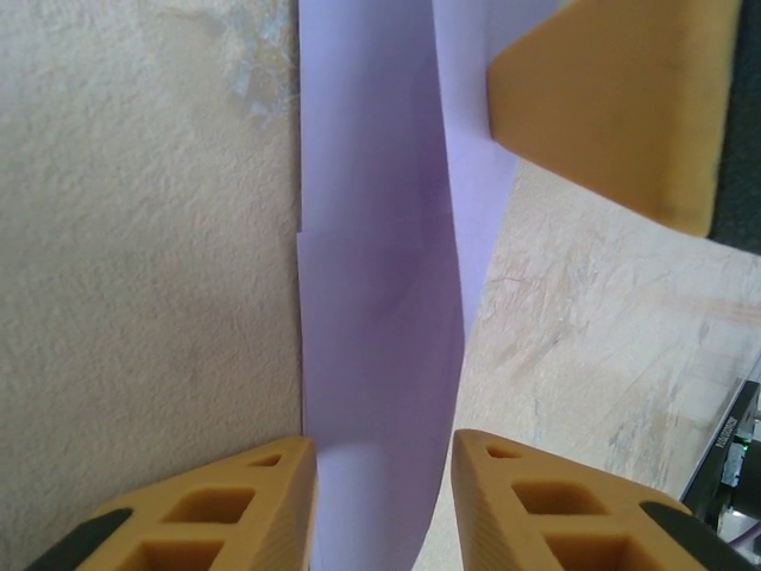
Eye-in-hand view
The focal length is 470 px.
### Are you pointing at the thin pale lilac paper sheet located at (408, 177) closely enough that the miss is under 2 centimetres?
no

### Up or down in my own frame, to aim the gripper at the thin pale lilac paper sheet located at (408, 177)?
Shift up.

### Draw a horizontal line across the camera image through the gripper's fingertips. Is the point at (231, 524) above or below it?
In the camera image, the point at (231, 524) is below the gripper's fingertips.

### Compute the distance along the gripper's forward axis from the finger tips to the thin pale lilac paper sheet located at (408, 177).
0.028 metres along the approach axis.

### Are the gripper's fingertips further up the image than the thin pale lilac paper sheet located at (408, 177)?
No.

